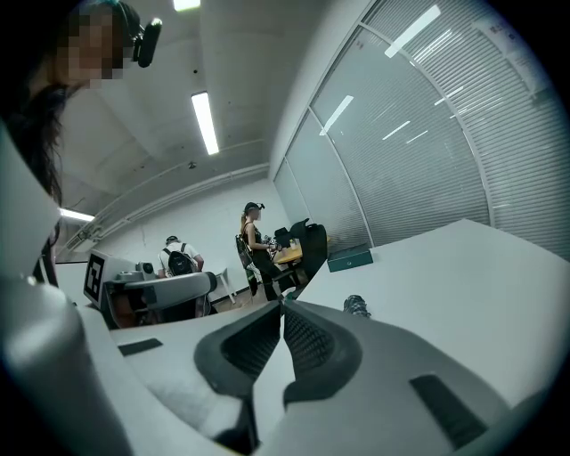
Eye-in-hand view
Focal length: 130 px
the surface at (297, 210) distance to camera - 264 cm
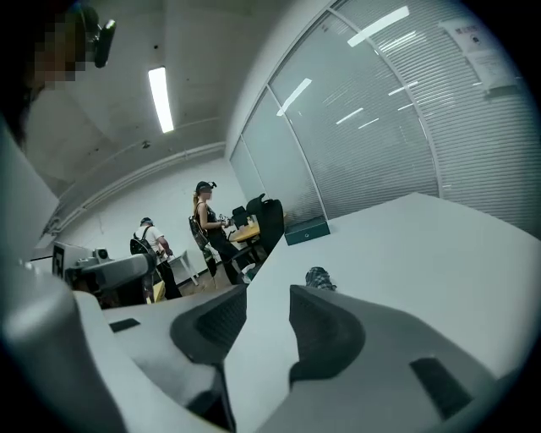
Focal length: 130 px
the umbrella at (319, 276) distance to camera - 29 cm
